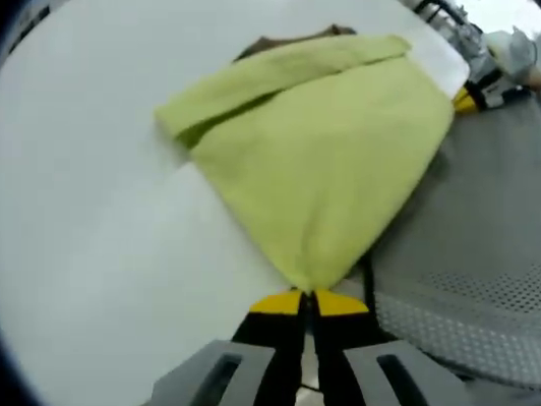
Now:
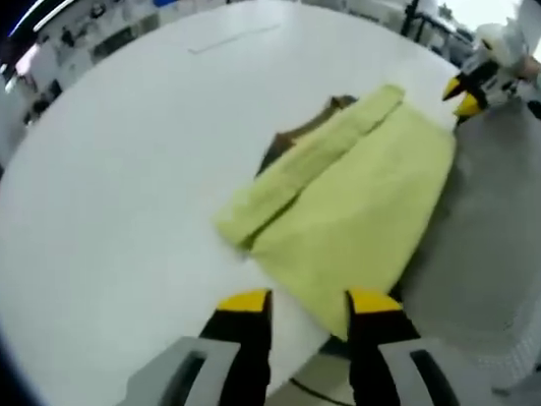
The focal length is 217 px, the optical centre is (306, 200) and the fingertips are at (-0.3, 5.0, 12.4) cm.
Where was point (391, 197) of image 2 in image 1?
[385, 129]
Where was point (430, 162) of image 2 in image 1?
[431, 112]
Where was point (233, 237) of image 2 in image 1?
[171, 126]
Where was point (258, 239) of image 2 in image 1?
[207, 134]
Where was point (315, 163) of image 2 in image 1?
[302, 70]
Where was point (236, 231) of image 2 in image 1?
[177, 118]
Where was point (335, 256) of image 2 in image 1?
[307, 174]
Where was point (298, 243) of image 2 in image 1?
[258, 149]
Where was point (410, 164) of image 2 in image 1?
[408, 107]
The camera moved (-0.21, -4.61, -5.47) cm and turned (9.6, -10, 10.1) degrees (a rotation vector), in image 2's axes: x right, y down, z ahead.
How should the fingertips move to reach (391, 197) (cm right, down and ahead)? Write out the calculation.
Match in image 1: (385, 129)
Lens distortion: too large to triangulate
Depth by eye ≈ 22.7 cm
Right of the camera ≈ 9.4 cm
Down from the camera ≈ -0.3 cm
From the fingertips = (right, down, depth) − fingertips = (9.4, -0.3, 22.7) − (-0.3, 5.0, 12.4) = (9.7, -5.3, 10.3) cm
Between the fingers? no
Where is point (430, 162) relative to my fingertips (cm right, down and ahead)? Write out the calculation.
Match in image 1: (431, 112)
Lens distortion: too large to triangulate
Depth by eye ≈ 26.8 cm
Right of the camera ≈ 17.6 cm
Down from the camera ≈ -5.4 cm
From the fingertips = (right, down, depth) − fingertips = (17.6, -5.4, 26.8) − (-0.3, 5.0, 12.4) = (17.9, -10.4, 14.4) cm
Between the fingers? no
